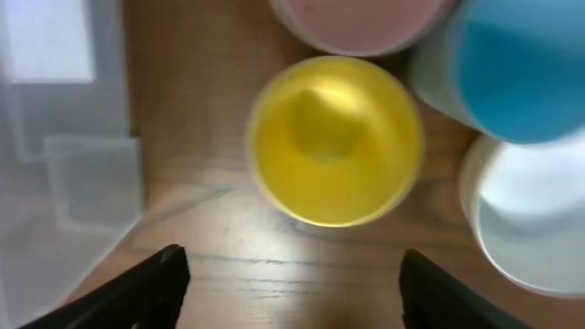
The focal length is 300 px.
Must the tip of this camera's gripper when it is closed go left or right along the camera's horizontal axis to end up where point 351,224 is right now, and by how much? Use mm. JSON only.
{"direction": "right", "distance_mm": 29}

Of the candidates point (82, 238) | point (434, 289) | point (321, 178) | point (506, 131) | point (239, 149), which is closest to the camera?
point (434, 289)

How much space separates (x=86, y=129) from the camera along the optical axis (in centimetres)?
22.2

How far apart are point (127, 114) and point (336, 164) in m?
0.158

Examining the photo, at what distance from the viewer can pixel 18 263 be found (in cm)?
25.8

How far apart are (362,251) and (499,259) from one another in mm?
91

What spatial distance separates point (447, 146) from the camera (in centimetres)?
21.1

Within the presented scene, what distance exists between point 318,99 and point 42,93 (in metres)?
0.203

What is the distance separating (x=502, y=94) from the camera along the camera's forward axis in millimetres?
172

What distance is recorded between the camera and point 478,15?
173 millimetres

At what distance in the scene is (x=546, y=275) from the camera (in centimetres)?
20.1

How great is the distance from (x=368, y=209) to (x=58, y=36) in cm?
23.8

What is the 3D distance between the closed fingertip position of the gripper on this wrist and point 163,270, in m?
0.038

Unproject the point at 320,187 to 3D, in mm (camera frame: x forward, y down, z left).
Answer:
(184, 15, -19)

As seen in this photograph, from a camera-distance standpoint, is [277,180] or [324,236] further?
[324,236]

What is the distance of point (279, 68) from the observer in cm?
20.6

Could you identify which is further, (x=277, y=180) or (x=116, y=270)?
(x=116, y=270)

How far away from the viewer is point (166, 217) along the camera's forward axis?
239mm

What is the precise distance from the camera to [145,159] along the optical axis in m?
0.228

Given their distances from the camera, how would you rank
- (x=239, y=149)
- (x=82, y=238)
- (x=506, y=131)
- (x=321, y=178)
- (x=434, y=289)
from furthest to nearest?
(x=82, y=238) → (x=239, y=149) → (x=321, y=178) → (x=506, y=131) → (x=434, y=289)

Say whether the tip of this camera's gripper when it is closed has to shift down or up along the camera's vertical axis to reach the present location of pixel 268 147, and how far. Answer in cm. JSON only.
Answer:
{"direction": "up", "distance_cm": 4.3}

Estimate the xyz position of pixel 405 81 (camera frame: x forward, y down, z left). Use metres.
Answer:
(0.202, -0.056, -0.079)

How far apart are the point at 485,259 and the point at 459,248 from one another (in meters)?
0.023

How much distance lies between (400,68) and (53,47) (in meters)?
0.243

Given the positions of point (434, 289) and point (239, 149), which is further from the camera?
point (239, 149)

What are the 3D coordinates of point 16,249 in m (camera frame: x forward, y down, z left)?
(0.255, 0.074, 0.237)

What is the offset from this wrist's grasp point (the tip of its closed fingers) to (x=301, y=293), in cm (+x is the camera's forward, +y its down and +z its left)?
(15.3, 7.5, -1.0)
